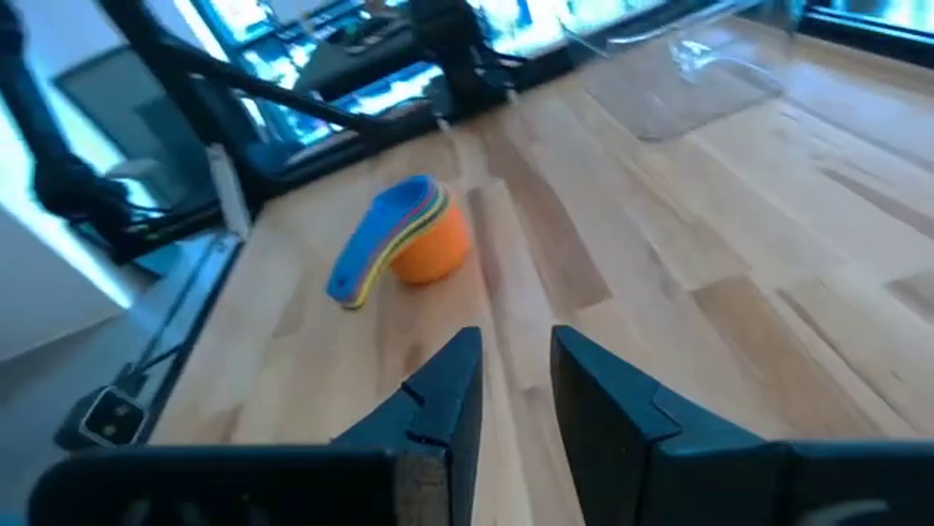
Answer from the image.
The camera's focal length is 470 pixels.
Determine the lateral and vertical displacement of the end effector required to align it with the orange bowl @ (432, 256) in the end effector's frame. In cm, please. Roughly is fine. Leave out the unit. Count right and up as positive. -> -5, -8
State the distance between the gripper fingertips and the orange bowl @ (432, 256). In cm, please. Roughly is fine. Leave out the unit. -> 30
